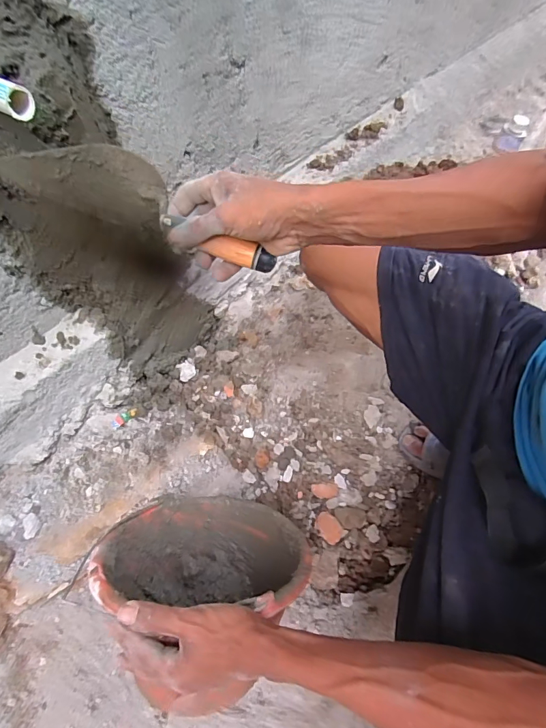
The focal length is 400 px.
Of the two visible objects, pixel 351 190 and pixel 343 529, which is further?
pixel 343 529

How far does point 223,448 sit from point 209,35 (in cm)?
60.3

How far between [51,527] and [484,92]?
1.468m

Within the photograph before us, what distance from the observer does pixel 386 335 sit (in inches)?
21.47

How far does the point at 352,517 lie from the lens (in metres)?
0.650

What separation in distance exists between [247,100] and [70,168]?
1.175ft

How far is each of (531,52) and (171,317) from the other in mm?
1475

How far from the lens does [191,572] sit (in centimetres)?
53.1

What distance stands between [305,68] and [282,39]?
0.259 ft

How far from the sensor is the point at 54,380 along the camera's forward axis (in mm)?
601

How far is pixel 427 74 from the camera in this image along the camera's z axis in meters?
0.979

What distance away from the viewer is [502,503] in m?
0.378

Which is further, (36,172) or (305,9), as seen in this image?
(305,9)

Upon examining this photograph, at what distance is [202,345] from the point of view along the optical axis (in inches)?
32.03

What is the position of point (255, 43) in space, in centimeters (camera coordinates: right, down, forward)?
(-2.5, -46.4, 60.1)

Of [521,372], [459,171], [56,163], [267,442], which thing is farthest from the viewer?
[267,442]

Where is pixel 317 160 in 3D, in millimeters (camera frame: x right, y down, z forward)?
(92, -409, 824)

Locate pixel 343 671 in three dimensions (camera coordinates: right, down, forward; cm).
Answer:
(5.4, 23.5, 29.2)

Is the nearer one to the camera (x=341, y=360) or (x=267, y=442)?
(x=267, y=442)

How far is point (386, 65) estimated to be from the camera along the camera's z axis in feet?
2.823

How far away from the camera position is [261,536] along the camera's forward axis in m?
0.562

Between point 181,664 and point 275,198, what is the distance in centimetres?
41.6

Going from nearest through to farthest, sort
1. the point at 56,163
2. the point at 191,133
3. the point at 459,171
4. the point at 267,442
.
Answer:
the point at 459,171
the point at 56,163
the point at 191,133
the point at 267,442
